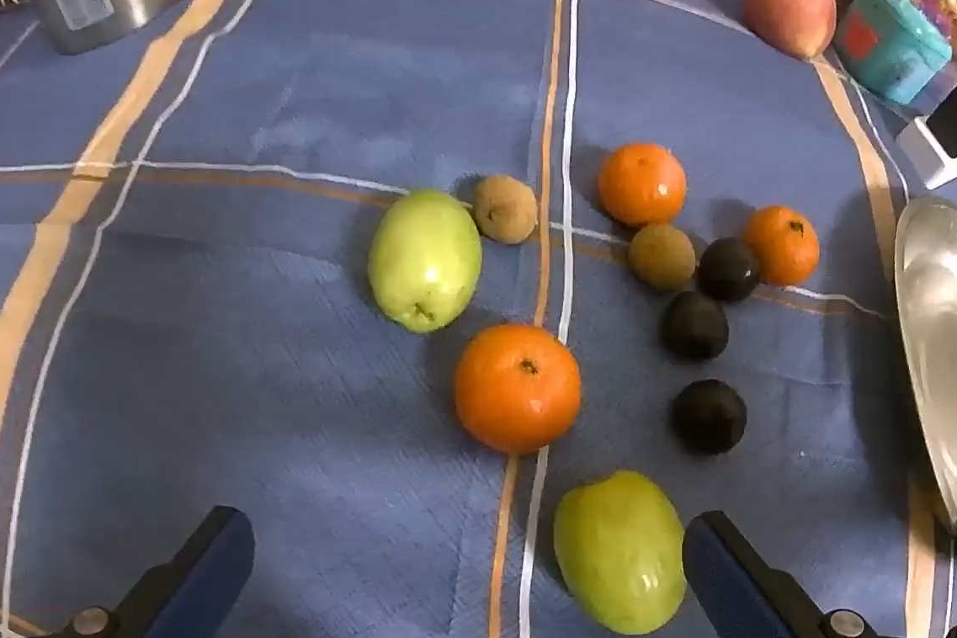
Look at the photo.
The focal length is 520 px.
Knock the glossy green apple at pixel (428, 247) into the green fruit at pixel (615, 529): which way does the green fruit at pixel (615, 529) go on camera, left or right? Answer: right
Treating the image as a 2D array with row 0 at the bottom, is the glossy green apple at pixel (428, 247) in a lower-numbered row than the green fruit at pixel (615, 529)? Answer: no
